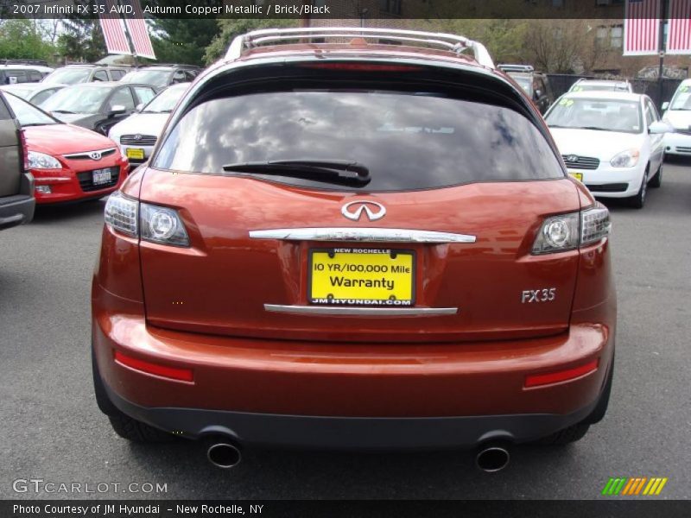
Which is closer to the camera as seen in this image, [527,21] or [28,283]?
[28,283]

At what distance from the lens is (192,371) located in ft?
7.94

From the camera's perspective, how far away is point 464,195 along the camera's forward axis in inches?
98.7

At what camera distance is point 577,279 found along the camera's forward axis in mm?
2572

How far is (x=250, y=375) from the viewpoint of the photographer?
238 cm

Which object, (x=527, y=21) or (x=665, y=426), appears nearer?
(x=665, y=426)

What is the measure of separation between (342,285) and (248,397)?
501 mm

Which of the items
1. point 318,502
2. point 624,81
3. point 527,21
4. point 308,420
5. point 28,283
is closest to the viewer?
point 308,420

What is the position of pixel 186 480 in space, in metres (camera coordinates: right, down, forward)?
(-0.70, 0.97, 3.07)

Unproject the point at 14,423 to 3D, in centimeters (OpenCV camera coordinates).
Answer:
(-166, 82, 352)

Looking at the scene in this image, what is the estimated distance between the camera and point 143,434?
10.4 feet

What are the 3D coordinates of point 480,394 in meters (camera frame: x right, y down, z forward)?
(0.46, 0.46, 2.41)

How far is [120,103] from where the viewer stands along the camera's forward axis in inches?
550

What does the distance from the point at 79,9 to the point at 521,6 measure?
1396 inches

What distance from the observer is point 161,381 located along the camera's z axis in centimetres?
247

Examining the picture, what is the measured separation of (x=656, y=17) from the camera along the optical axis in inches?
1059

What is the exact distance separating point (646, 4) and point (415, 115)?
2920 cm

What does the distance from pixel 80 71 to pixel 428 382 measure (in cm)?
1931

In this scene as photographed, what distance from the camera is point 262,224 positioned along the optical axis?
7.95ft

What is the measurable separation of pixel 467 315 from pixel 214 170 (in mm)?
1068

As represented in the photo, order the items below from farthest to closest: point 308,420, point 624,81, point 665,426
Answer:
point 624,81 → point 665,426 → point 308,420

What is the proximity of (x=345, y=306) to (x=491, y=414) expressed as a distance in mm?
633

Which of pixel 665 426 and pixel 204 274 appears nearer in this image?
pixel 204 274
